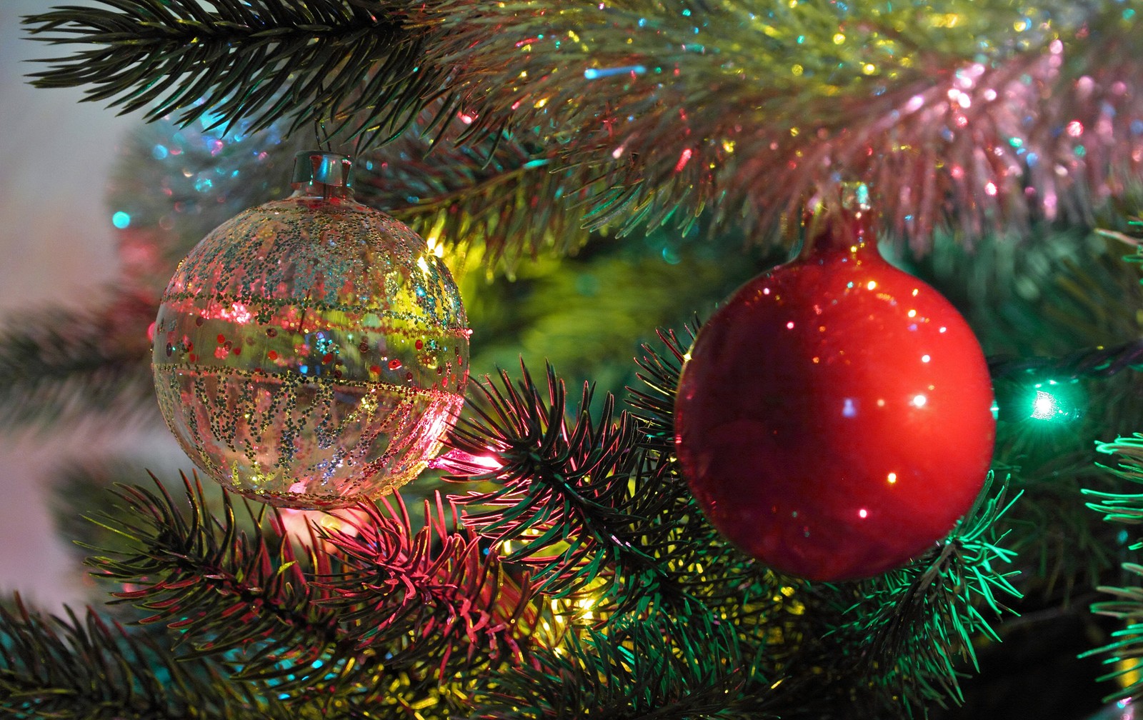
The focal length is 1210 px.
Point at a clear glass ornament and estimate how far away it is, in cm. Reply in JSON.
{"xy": [311, 348], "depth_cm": 23.2}
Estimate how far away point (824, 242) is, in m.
0.200
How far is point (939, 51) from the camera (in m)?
0.161
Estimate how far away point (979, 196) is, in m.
0.173
